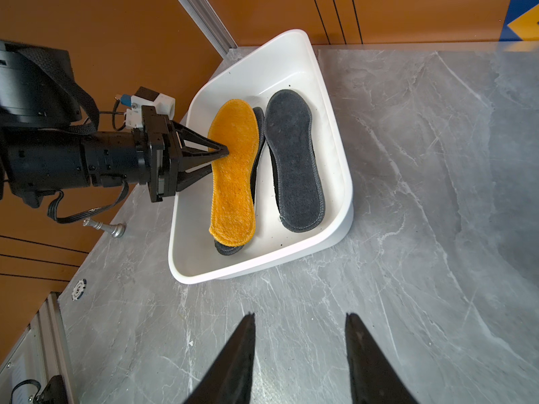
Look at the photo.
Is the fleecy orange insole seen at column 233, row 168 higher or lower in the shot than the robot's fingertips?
Higher.

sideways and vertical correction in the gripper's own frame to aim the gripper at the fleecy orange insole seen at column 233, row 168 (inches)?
Left by 4.1 in / down by 1.1 in.

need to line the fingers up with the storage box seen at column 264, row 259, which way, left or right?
Left.

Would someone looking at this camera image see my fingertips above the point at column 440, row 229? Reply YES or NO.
NO.

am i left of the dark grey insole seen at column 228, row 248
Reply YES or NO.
NO.

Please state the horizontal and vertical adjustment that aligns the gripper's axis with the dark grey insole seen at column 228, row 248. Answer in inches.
Left by 4.1 in / down by 4.6 in.

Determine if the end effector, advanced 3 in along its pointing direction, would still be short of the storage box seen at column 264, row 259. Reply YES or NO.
YES.

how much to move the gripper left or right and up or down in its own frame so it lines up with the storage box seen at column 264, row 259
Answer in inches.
Left by 1.5 in / down by 2.7 in.

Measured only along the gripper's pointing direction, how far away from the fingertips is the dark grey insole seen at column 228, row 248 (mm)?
Roughly 195 mm.

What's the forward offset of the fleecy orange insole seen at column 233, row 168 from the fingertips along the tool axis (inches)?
Roughly 10.4 in.

